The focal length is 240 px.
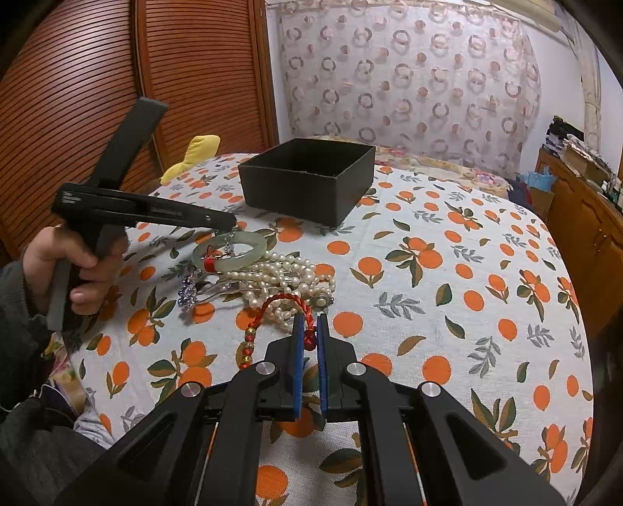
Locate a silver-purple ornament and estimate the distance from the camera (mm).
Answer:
(188, 292), 177 mm

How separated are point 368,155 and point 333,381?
0.263 meters

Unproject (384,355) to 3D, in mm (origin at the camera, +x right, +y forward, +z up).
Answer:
(49, 144, -61)

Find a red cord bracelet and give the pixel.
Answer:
(284,308)

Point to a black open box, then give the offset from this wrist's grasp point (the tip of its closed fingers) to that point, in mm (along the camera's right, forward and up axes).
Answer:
(308, 187), offset (-3, 101, 112)

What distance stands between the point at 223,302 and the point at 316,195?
0.134 metres

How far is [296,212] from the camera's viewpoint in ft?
0.861

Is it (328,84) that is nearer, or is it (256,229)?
(256,229)

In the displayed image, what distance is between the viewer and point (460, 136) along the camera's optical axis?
1.510 m

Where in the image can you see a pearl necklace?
(288, 276)

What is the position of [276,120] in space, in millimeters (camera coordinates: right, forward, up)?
(-321, 1981, 1350)

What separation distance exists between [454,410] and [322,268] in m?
0.162

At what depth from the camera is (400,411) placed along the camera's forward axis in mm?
64

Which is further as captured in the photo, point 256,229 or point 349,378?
point 256,229

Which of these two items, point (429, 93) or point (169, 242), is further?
point (429, 93)

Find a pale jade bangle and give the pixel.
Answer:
[233, 252]

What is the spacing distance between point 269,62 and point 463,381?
2.370 meters

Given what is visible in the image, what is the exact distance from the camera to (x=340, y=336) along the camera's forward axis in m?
0.158

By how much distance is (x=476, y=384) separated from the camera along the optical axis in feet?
0.381

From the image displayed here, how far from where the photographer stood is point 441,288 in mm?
179

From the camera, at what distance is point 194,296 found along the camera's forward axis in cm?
17.0

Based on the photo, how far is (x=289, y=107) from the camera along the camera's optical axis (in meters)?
1.998
